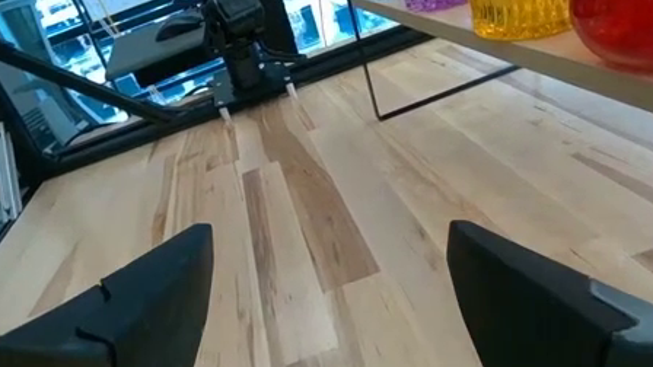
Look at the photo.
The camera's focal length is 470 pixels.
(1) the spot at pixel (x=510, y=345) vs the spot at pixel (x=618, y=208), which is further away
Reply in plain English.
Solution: the spot at pixel (x=618, y=208)
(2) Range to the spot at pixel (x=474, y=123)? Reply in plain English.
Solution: About 48.4 centimeters from the camera.
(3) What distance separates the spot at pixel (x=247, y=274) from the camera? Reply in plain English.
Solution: The camera is 37.7 centimeters from the spot at pixel (x=247, y=274).
